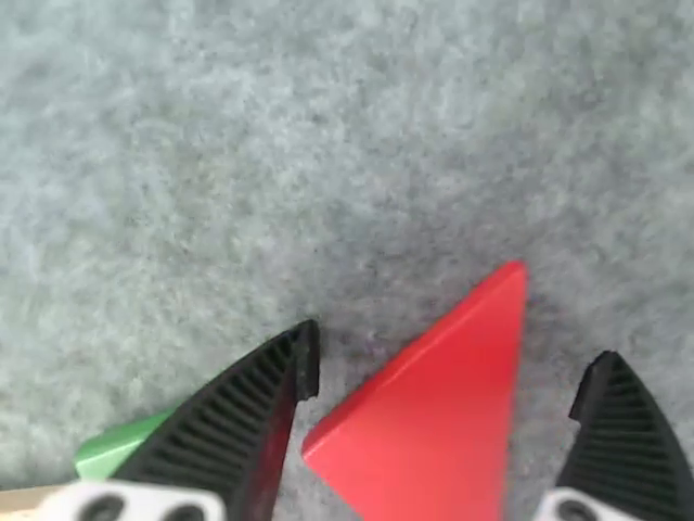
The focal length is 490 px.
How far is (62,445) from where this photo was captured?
137mm

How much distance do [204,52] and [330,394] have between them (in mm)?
93

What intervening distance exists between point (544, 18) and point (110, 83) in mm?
103

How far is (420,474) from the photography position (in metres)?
0.134

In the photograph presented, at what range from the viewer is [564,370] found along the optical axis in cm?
13.6

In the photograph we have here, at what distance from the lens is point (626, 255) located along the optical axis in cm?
12.8

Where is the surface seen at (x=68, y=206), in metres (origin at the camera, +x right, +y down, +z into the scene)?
(-0.072, -0.013, 0.122)

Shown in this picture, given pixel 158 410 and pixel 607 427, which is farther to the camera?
pixel 158 410

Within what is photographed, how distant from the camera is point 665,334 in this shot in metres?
0.133

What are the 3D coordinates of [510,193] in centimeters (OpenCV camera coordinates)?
(3.9, -1.7, 12.4)

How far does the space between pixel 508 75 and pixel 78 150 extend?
0.105 m

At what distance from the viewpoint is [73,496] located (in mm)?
71

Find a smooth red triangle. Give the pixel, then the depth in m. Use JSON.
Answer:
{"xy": [434, 424], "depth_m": 0.131}

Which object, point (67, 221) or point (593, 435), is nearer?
point (593, 435)

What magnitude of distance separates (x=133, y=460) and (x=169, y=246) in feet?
0.191

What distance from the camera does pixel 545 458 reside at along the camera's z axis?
0.143 meters

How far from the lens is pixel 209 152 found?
12.0 cm

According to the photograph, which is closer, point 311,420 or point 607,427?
point 607,427
